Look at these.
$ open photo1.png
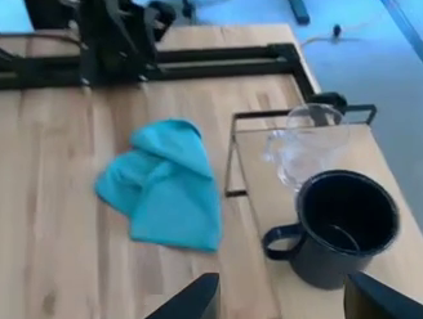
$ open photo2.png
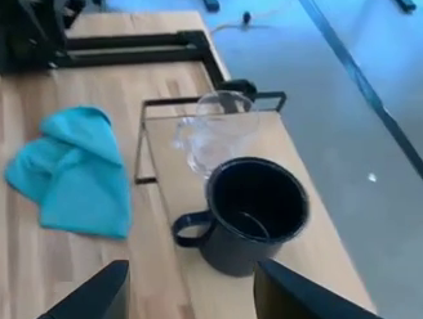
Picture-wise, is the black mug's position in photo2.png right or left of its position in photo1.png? left
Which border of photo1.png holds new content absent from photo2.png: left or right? left
